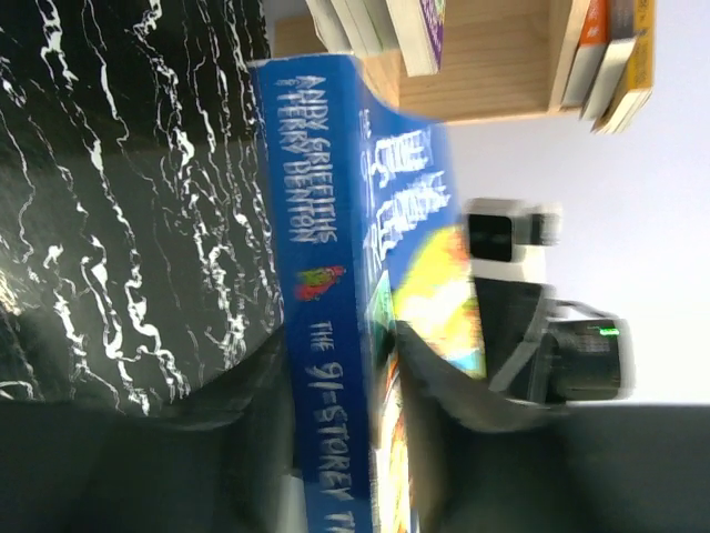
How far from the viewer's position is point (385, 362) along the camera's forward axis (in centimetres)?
10.1

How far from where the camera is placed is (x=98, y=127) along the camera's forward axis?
0.402 metres

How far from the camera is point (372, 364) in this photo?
0.099 m

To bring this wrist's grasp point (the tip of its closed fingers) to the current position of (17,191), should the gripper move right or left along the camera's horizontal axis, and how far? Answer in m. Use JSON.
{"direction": "left", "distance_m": 0.266}

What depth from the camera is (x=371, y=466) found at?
0.101 meters

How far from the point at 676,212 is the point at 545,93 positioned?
0.294 meters

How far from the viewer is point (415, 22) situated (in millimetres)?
311

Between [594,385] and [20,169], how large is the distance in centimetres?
48.0

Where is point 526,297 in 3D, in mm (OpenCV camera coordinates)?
(113, 18, 288)

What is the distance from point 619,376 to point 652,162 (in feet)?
1.504

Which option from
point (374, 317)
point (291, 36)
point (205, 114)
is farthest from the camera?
point (291, 36)

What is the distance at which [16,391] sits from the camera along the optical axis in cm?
33.8

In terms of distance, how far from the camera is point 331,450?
100mm

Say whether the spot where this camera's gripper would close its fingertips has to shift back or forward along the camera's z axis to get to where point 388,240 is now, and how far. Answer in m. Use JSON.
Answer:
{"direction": "back", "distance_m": 0.026}

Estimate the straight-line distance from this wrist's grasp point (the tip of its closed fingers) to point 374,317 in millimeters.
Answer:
46

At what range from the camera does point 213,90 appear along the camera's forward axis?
1.838 feet

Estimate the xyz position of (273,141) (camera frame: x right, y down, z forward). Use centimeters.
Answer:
(-1.8, -2.7, 9.2)

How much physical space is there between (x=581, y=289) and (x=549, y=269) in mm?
65

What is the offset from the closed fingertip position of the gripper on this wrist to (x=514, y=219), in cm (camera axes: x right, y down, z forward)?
(11.1, -5.5, 15.0)

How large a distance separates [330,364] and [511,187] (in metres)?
0.672

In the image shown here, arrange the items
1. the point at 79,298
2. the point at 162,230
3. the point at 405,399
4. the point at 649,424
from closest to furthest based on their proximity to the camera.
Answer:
the point at 649,424, the point at 405,399, the point at 79,298, the point at 162,230

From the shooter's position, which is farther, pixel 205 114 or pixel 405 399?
pixel 205 114

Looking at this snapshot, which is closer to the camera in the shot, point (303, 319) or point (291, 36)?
point (303, 319)

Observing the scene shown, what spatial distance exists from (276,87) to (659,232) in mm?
757

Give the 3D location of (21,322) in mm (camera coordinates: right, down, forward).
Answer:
(-267, 41, 341)

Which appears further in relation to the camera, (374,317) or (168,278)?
(168,278)

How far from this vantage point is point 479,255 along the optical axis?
31.9 cm
